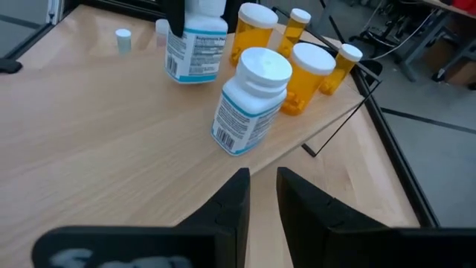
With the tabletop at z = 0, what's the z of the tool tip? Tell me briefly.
To bring its tips level with the tabletop, the hand must descend 3.2 inches.
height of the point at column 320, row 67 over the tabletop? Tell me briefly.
The point at column 320, row 67 is 2.6 inches above the tabletop.
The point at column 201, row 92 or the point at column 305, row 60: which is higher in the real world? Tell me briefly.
The one that's higher is the point at column 305, row 60.
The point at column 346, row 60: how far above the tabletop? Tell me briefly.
The point at column 346, row 60 is 2.1 inches above the tabletop.
